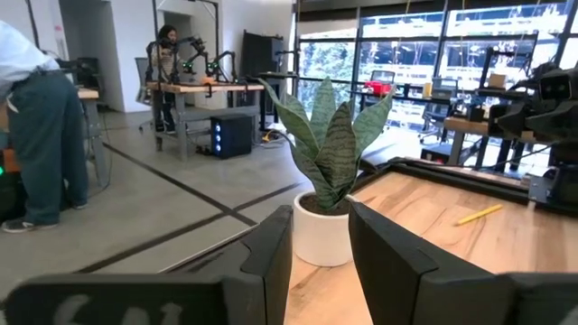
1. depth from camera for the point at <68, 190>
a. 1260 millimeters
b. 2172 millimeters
b
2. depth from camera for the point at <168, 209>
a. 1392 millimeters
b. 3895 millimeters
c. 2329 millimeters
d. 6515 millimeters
c
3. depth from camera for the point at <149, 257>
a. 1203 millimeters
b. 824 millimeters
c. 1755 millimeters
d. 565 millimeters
c
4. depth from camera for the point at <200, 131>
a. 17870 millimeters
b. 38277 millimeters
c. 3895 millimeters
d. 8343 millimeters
c
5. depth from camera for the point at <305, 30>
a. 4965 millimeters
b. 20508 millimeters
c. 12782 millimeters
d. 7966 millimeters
a
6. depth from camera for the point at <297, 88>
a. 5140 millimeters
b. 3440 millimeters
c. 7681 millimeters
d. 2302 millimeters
a
